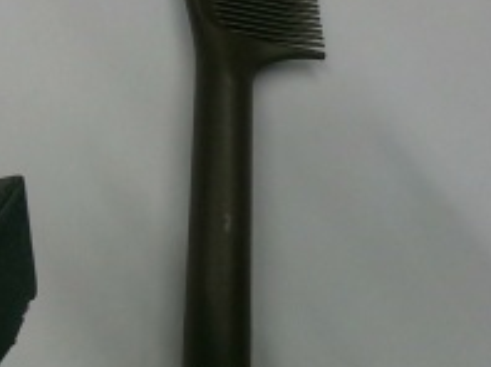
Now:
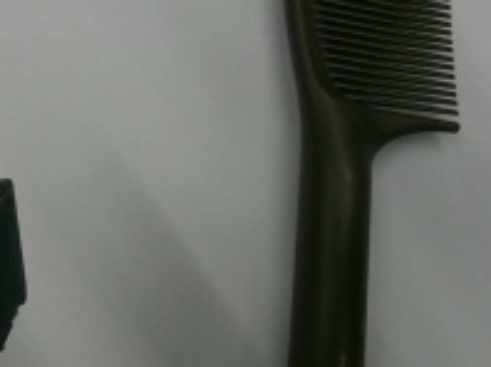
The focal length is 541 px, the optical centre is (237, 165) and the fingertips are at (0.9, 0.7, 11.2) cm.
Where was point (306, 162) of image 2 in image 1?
[198, 79]
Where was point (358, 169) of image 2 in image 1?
[238, 79]
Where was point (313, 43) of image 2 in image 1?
out of view
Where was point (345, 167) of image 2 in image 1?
[226, 75]
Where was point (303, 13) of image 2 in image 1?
out of view
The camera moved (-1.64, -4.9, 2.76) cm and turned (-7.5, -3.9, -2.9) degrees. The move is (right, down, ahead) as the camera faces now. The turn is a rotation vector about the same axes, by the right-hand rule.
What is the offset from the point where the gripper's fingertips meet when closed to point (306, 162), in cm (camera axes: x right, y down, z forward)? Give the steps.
In image 1: (198, 79)
Lens distortion: small
Without the rotation = (198, 79) rotated by (7.5, 3.9, 2.9) degrees = (241, 4)
Parallax in y = 4 - 162 = -158 px
Pixels from centre = 4 - 165 = -161 px
Depth = (focal length × move down - pixels from centre × move ahead) / parallax = (541 × (-4.9) - (-161) × 2.76) / (-158) = (-2650.9 - (-444.36)) / (-158) = -2206.54 / (-158) = 14.0 cm
Right of the camera = (x - centre x) × depth / focal length = (306 - 237) × 14.0 / 541 = 1.8 cm
Down from the camera = (y - centre y) × depth / focal length = (162 - 165) × 14.0 / 541 = -0.1 cm
Offset = (right, down, depth) - fingertips = (1.8, -0.1, 14.0) - (0.9, 0.7, 11.2) = (0.9, -0.8, 2.8) cm
Is that point where the fingertips would close? no
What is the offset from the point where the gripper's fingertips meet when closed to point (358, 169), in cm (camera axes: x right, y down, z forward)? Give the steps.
In image 1: (238, 79)
Lens distortion: small
Without the rotation = (238, 79) rotated by (7.5, 3.9, 2.9) degrees = (282, 5)
Parallax in y = 5 - 169 = -164 px
Pixels from centre = 5 - 165 = -160 px
Depth = (focal length × move down - pixels from centre × move ahead) / parallax = (541 × (-4.9) - (-160) × 2.76) / (-164) = (-2650.9 - (-441.6)) / (-164) = -2209.3 / (-164) = 13.5 cm
Right of the camera = (x - centre x) × depth / focal length = (358 - 237) × 13.5 / 541 = 3.0 cm
Down from the camera = (y - centre y) × depth / focal length = (169 - 165) × 13.5 / 541 = 0.1 cm
Offset = (right, down, depth) - fingertips = (3.0, 0.1, 13.5) - (0.9, 0.7, 11.2) = (2.1, -0.6, 2.3) cm
Is that point where the fingertips would close? no
